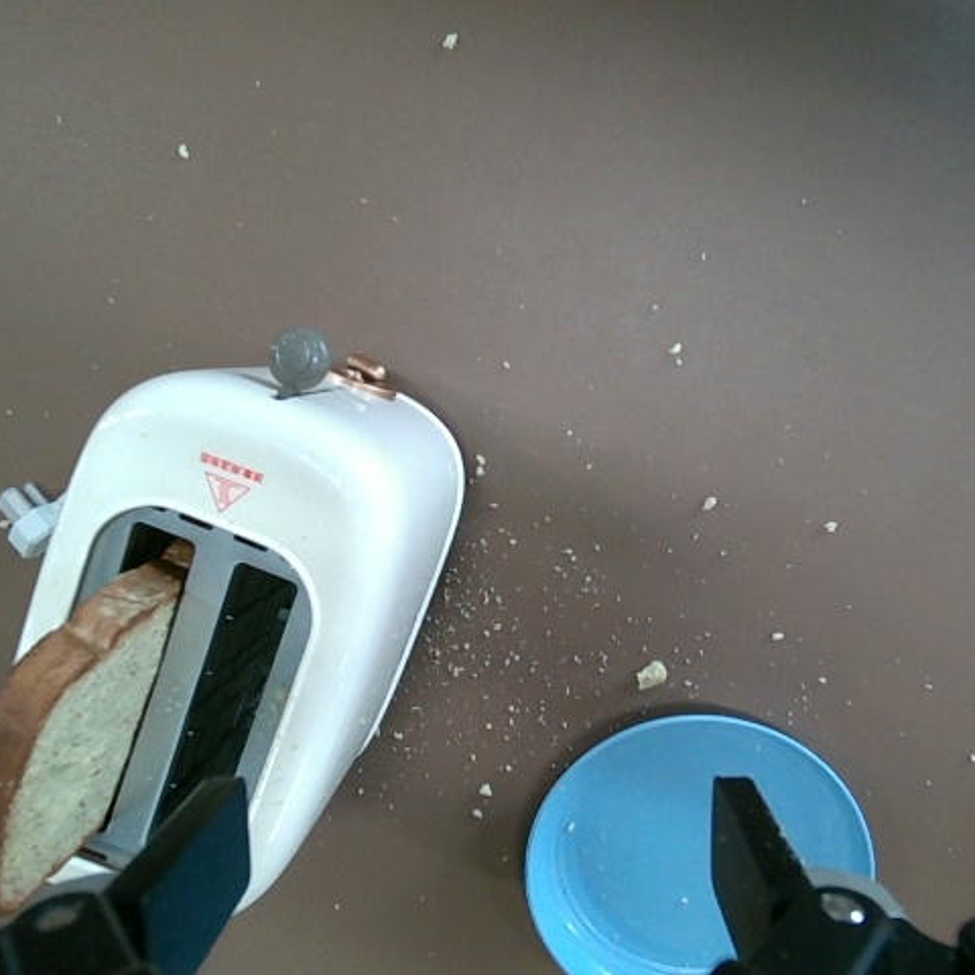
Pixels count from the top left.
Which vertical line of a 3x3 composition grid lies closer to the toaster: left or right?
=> left
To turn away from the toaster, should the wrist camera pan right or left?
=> right
